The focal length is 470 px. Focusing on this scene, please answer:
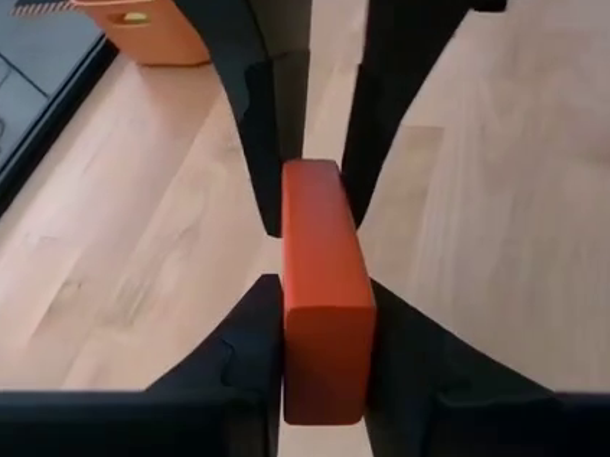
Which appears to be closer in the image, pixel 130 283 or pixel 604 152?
pixel 604 152

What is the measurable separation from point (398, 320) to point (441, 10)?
5.8 cm

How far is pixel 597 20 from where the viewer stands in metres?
0.321

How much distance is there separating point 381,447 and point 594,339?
18.4 centimetres

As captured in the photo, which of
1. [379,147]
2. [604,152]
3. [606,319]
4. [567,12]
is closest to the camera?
[379,147]

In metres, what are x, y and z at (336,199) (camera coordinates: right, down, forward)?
(0.007, -0.007, 0.108)

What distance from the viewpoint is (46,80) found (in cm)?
221.2

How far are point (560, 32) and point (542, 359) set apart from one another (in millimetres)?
227

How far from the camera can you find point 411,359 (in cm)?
6.9

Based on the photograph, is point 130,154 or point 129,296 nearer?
point 129,296

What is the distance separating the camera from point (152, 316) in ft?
0.957

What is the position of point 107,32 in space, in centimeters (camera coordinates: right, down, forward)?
(-18.3, -18.2, 41.7)

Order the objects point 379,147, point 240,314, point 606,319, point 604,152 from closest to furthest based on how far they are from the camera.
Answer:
point 240,314, point 379,147, point 606,319, point 604,152

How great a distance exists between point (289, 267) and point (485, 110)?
263 millimetres

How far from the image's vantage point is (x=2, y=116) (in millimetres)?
2147

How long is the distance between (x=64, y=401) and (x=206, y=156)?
333mm

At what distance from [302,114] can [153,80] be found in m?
0.349

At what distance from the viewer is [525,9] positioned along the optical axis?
34.6cm

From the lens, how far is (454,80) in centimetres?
32.8

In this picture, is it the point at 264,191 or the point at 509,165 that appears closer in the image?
the point at 264,191

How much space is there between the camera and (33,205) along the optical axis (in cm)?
38.2

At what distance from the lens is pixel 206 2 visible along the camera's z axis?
97mm

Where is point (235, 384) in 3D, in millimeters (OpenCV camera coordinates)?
(-9, 20, 61)
